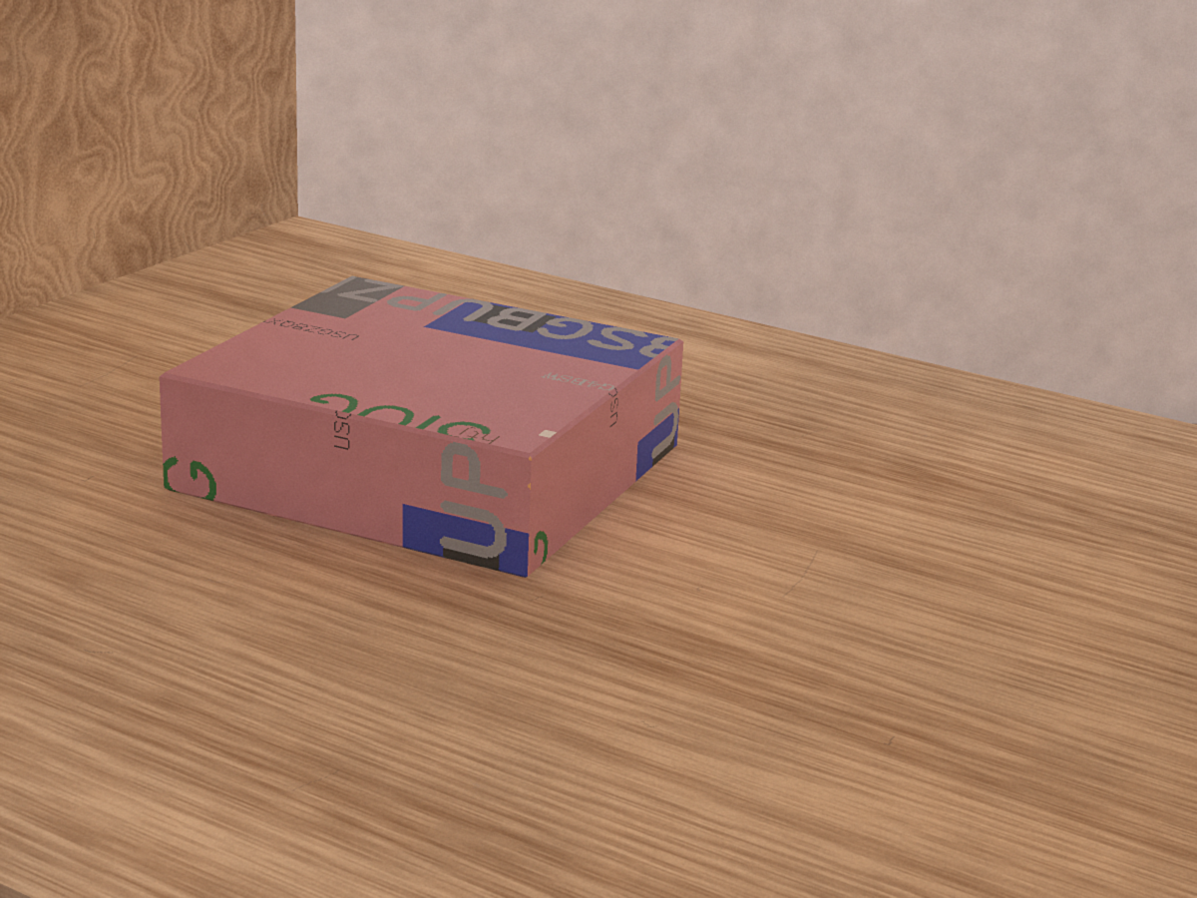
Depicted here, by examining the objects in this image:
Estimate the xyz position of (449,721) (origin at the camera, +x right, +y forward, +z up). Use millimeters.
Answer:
(-26, 359, -47)

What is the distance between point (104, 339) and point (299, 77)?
267.8 cm

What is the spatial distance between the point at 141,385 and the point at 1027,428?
214 mm

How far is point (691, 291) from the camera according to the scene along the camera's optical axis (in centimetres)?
324.6

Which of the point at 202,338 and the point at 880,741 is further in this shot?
the point at 202,338

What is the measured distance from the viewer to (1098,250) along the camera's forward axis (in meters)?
3.204

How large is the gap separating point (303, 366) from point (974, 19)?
9.102 feet

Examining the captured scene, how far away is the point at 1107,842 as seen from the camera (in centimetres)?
33.3

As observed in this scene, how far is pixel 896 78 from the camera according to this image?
3.108 metres

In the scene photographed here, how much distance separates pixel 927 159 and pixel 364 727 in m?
2.893

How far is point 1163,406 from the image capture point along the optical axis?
10.828ft

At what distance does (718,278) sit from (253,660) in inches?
113.70

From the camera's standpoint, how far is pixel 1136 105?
3114 mm

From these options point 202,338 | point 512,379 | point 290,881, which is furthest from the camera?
point 202,338

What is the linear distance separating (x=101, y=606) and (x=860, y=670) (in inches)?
5.67

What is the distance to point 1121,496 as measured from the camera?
1.518ft

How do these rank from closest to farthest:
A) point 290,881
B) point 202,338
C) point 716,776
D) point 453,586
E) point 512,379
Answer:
point 290,881 → point 716,776 → point 453,586 → point 512,379 → point 202,338

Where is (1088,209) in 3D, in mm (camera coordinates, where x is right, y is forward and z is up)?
(755, 3178, 369)

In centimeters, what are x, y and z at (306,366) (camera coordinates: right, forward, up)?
(-6.2, 44.0, 1.8)

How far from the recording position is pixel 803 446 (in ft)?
1.580

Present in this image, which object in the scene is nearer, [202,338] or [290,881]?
[290,881]

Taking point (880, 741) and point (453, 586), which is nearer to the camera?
point (880, 741)

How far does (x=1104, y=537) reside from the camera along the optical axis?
442 mm
